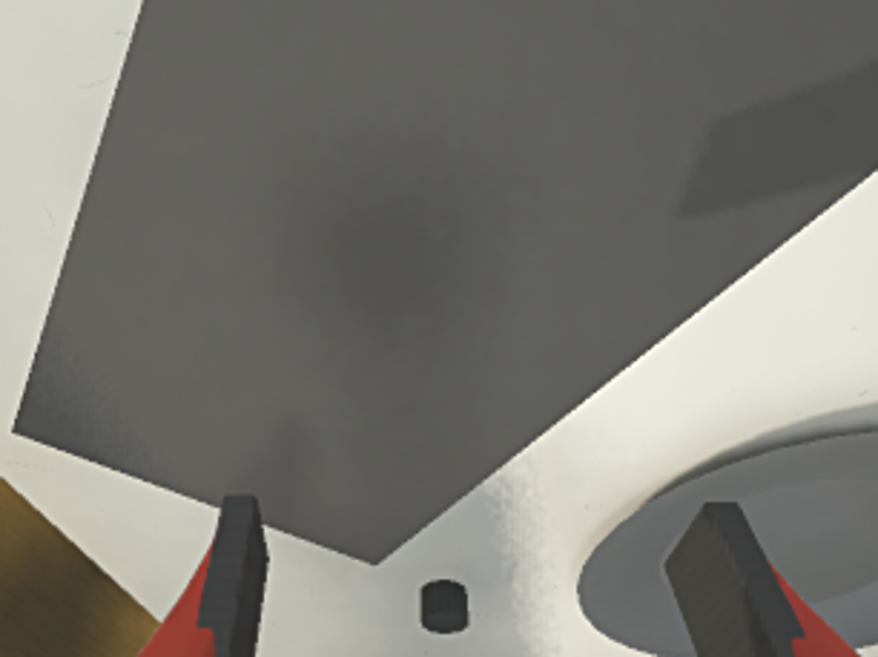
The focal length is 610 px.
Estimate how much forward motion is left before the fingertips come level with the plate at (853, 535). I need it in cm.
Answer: ~15.3 centimeters
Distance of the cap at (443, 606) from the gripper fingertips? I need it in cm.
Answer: ~34.7 centimeters
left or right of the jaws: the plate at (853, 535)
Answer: Right
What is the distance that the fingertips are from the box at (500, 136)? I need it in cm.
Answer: ~7.9 centimeters
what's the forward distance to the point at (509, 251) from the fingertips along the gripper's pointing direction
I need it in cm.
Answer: ~6.7 centimeters
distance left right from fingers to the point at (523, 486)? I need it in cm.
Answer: Right: 7.5 centimeters
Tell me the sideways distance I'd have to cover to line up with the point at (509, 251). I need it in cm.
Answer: Right: 1.4 centimeters
